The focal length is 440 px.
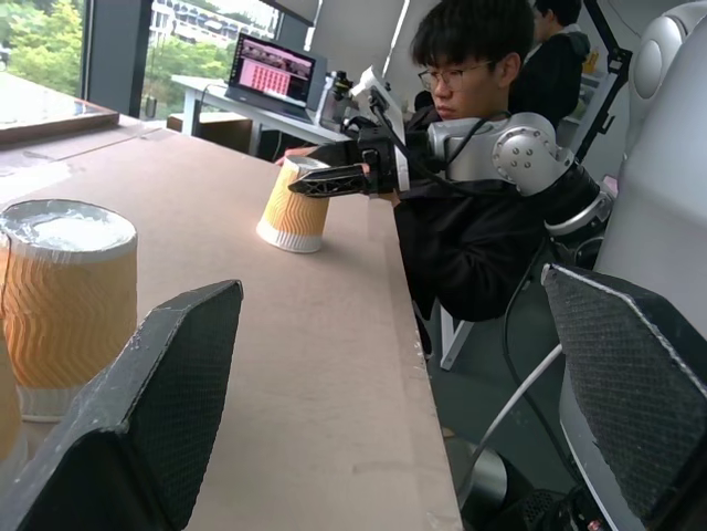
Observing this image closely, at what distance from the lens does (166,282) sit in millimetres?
328

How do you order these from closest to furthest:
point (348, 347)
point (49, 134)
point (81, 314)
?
point (81, 314) < point (348, 347) < point (49, 134)

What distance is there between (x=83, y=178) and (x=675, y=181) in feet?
1.633

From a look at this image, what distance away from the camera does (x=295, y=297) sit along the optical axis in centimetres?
37.5

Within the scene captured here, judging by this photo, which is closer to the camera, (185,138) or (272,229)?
(272,229)

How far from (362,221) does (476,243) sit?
31.3cm

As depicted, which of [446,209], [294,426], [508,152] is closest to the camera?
[294,426]

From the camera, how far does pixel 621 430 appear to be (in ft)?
0.246

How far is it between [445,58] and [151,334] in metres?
0.845

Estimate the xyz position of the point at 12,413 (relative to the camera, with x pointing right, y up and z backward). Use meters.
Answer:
(-0.132, -0.055, -0.165)

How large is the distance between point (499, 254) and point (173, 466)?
2.668ft

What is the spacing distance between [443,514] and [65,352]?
0.199 meters

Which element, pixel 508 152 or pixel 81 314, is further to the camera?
pixel 508 152

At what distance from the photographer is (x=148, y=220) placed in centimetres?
40.8

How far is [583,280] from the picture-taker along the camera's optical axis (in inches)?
3.40

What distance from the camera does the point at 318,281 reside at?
0.414 meters

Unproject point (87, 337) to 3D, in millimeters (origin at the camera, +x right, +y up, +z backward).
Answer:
(-122, -31, -197)

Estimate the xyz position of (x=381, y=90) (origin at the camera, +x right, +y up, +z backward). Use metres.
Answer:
(0.022, 0.164, -0.399)

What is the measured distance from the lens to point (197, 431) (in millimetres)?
74

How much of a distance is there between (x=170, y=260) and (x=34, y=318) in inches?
7.02

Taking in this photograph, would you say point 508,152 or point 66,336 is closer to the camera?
point 66,336

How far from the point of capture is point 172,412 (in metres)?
0.066

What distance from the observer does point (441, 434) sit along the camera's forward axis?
280 mm
